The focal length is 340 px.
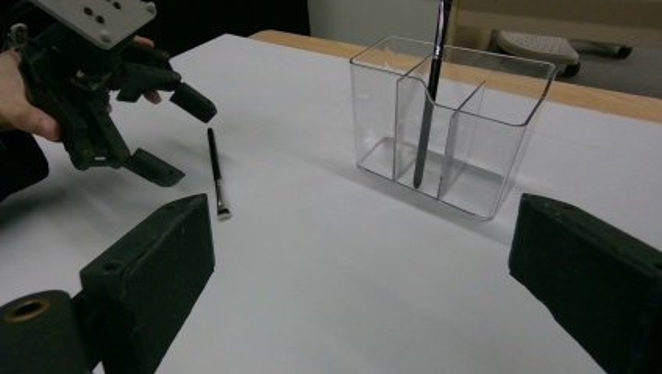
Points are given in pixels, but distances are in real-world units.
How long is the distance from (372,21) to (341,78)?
1238 millimetres

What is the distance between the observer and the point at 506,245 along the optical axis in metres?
0.24

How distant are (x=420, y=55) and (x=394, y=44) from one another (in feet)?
0.08

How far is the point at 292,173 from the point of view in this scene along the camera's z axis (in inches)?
12.58

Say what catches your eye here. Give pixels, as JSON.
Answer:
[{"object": "dark pen", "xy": [433, 92]}]

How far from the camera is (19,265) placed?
268mm

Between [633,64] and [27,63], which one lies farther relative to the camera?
[633,64]

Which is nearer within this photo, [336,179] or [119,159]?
[119,159]

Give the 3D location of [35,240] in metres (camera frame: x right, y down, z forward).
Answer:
(-0.252, 0.046, 0.288)

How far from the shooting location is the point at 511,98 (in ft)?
0.80

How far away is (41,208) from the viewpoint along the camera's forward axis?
0.32 meters

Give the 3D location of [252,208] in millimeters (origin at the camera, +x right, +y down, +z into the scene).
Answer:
(-67, 18, 292)

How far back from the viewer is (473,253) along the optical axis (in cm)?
23.7

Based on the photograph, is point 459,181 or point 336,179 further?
point 336,179

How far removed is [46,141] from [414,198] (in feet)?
1.45

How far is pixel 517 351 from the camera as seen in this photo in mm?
188

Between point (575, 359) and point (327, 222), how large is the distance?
0.574 ft

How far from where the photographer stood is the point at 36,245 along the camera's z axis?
284 mm
